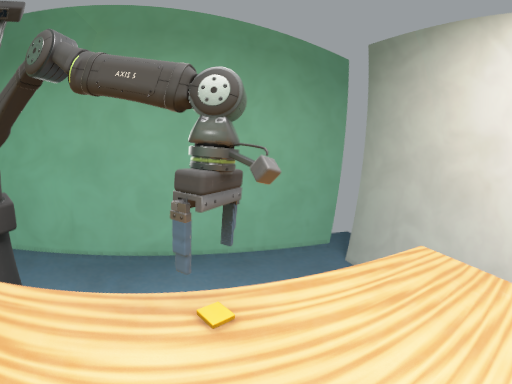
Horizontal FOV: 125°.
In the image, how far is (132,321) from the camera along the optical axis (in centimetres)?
31.2

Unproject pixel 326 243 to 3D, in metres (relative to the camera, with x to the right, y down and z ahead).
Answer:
(0.891, 0.651, 2.838)

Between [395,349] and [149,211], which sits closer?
[395,349]

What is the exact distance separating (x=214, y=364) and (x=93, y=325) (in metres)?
0.21

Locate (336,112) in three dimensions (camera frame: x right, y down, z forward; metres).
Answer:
(0.937, -0.925, 2.527)

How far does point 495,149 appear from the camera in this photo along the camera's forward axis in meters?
0.97

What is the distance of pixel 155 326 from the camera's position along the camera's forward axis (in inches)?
12.41

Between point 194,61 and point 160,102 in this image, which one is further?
point 194,61

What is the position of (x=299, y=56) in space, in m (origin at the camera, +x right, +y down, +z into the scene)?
(0.467, -1.454, 2.212)

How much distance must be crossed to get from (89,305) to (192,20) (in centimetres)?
230.3

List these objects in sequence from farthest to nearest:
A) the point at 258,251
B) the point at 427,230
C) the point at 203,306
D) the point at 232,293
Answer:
the point at 258,251, the point at 427,230, the point at 232,293, the point at 203,306

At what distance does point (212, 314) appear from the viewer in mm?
358

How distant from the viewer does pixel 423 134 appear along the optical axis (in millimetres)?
1536

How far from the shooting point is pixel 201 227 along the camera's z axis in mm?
2168

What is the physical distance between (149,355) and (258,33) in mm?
2524

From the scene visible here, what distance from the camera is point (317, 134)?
2477 mm

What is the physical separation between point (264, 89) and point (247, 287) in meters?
2.06

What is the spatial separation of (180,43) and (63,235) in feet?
6.74

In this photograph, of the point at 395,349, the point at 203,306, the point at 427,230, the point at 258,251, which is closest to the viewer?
the point at 395,349

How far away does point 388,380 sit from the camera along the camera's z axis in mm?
222

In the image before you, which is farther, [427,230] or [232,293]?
[427,230]

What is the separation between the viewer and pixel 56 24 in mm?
1202

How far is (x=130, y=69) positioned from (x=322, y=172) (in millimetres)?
2505
